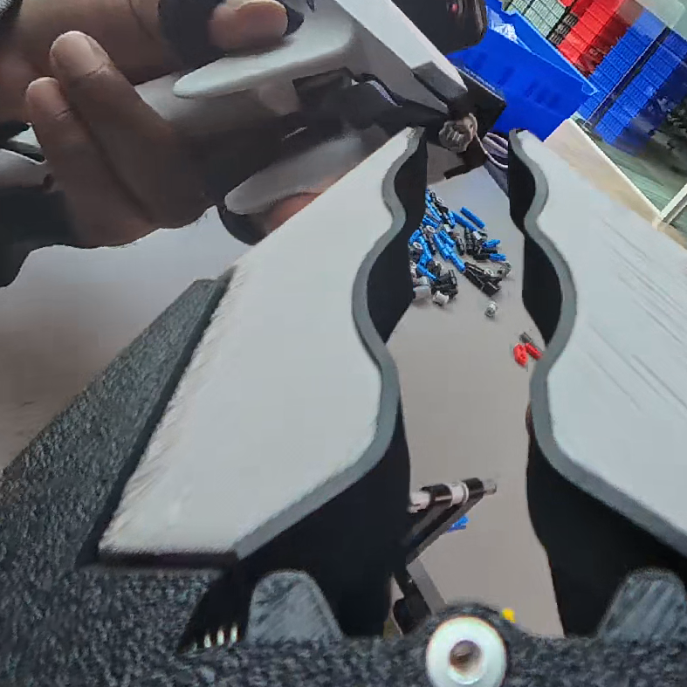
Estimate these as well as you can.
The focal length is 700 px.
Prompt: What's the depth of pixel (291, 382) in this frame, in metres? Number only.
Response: 0.084

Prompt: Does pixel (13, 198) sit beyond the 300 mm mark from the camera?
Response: nope

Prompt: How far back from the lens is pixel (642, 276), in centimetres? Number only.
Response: 9.0

